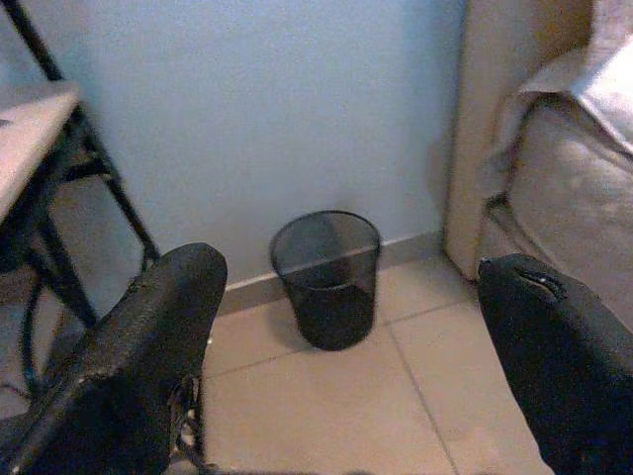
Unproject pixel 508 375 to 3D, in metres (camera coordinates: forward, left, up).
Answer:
(0.086, -0.039, -0.028)

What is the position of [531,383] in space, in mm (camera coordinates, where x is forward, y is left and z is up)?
(78, -40, -27)

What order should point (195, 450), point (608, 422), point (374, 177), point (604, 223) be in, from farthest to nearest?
point (374, 177) > point (195, 450) > point (604, 223) > point (608, 422)

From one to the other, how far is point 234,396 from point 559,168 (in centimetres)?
78.1

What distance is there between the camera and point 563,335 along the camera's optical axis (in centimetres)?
6.9

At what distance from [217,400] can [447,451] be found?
1.620ft

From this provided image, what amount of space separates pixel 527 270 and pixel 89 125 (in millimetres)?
763

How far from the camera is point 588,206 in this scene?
615 millimetres

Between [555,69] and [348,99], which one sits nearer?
[555,69]

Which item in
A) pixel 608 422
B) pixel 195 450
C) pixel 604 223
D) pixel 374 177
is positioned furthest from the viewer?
pixel 374 177

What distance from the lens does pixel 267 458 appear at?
0.825 m

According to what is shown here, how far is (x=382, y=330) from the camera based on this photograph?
997 mm

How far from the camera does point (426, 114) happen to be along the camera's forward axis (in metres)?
0.891

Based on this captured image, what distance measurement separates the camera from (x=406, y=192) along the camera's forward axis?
0.992 m

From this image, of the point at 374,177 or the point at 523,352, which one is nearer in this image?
the point at 523,352

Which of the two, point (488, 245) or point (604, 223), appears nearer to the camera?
point (604, 223)

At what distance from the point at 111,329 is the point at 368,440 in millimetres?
869

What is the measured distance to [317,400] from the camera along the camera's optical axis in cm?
89.4

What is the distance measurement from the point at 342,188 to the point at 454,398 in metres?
0.514

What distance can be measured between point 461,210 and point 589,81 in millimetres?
408

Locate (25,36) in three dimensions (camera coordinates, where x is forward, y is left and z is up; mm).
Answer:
(608, 439, 304)

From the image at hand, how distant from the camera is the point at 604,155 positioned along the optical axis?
22.84 inches

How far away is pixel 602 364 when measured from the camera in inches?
2.42
